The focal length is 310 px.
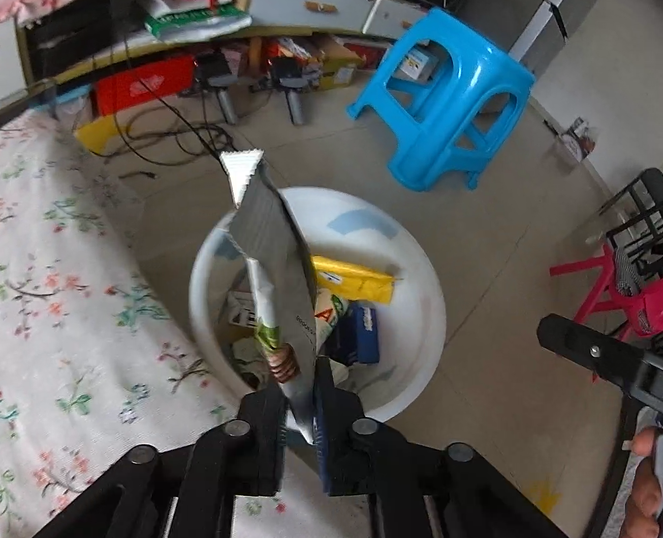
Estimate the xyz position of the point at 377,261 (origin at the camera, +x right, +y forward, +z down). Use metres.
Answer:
(0.040, 0.271, -0.007)

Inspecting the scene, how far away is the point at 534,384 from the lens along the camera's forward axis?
671 millimetres

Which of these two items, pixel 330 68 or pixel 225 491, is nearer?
pixel 225 491

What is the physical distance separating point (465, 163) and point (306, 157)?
47.0 centimetres

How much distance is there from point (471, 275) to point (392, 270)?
0.575 m

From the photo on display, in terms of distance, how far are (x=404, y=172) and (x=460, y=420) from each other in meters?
0.634

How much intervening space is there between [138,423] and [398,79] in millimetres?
1097

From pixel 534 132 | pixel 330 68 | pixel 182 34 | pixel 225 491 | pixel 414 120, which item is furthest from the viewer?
pixel 534 132

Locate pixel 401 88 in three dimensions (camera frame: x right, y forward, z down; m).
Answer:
(0.251, 0.917, -0.616)

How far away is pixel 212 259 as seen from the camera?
0.651 ft

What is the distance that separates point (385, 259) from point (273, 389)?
188 mm

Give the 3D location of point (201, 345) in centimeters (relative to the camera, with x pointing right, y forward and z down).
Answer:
(-7.4, 16.5, 4.4)

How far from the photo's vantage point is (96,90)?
18.59 inches

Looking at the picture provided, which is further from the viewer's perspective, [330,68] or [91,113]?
[330,68]

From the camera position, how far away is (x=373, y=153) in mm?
839

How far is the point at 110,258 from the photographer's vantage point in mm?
157

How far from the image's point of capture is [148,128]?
23.39 inches

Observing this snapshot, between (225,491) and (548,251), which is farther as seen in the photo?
(548,251)

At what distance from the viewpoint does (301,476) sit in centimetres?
14.1

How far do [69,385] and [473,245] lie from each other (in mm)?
893

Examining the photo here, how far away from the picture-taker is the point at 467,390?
1.906ft

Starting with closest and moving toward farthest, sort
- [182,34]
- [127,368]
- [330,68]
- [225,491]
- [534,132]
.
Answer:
[225,491], [127,368], [182,34], [330,68], [534,132]

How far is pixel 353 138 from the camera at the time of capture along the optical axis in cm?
83.7
